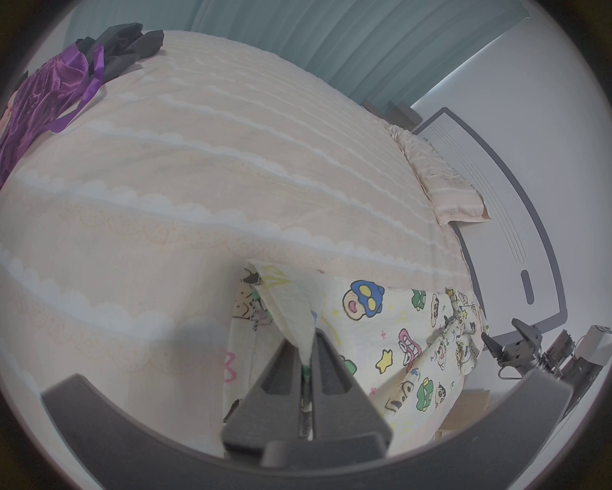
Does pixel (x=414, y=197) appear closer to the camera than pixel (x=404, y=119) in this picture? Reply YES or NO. YES
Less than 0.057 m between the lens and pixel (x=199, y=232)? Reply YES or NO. NO
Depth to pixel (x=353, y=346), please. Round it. 0.11 m
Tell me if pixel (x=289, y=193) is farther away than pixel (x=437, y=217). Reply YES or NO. NO
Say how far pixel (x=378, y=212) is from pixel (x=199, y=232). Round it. 0.24 m
